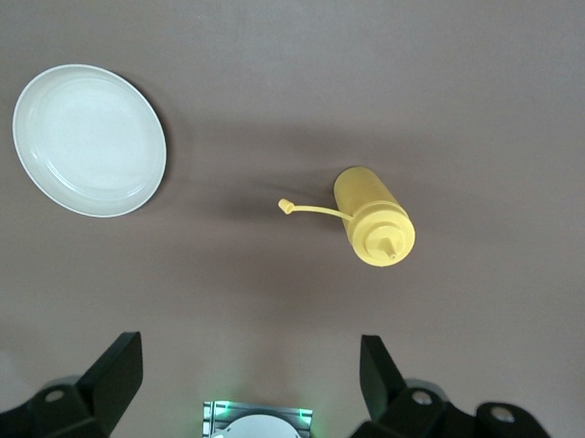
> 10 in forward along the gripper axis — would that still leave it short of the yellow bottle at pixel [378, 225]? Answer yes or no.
No.
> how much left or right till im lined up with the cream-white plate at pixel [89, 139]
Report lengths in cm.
Left 24.1 cm.
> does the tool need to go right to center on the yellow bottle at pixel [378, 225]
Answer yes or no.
Yes.
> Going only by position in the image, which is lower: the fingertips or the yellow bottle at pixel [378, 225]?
The fingertips.
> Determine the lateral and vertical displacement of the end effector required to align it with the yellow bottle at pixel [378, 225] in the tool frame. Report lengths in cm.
Right 10.7 cm, then up 2.1 cm.
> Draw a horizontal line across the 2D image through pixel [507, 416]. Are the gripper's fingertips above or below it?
Above.
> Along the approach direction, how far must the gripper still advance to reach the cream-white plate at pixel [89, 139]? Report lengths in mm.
353 mm.
